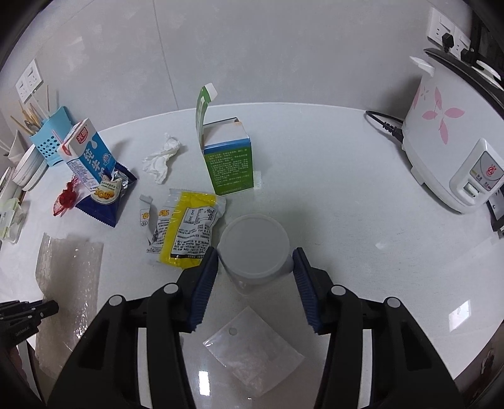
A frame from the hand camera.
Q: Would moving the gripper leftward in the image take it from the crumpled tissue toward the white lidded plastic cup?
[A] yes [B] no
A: [B] no
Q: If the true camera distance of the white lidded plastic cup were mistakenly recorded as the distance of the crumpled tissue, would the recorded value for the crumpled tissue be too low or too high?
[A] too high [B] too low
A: [B] too low
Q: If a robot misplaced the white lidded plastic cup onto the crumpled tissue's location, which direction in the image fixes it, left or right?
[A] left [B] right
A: [B] right
